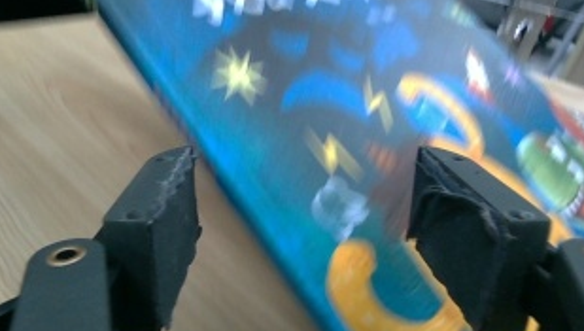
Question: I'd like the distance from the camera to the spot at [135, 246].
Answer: It's roughly 6.4 cm from the lens.

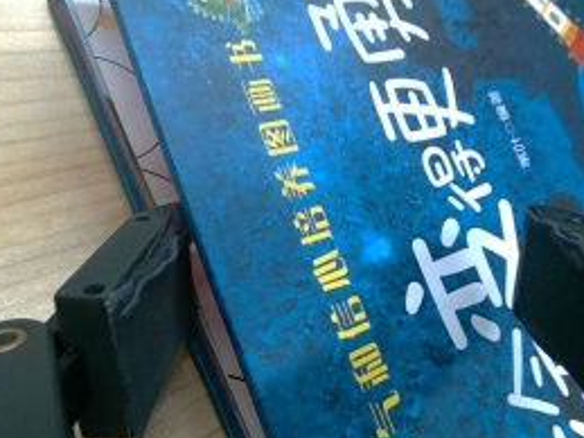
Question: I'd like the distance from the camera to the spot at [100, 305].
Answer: It's roughly 6.4 cm from the lens.

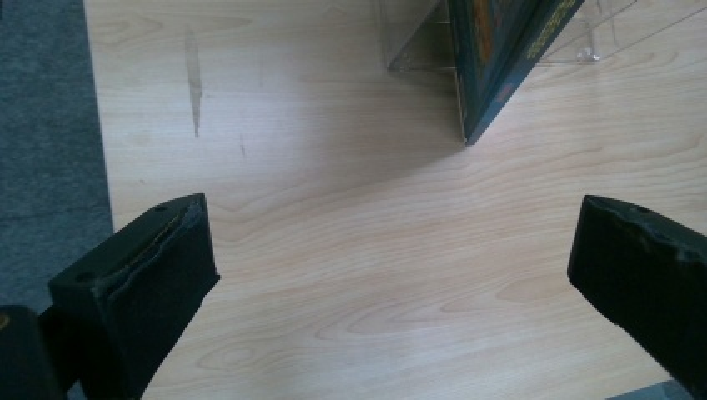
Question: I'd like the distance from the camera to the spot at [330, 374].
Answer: It's roughly 31.4 cm from the lens.

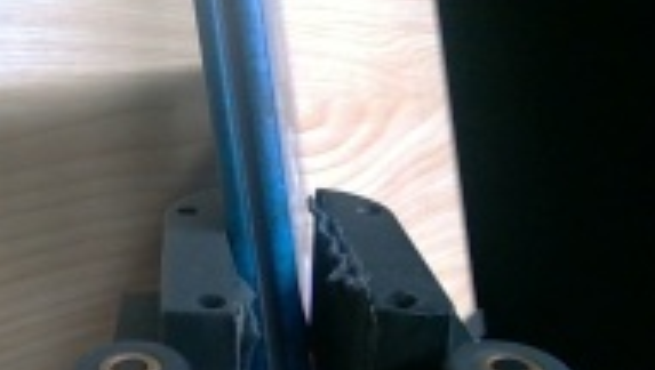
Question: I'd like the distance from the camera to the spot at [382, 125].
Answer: It's roughly 49.2 cm from the lens.

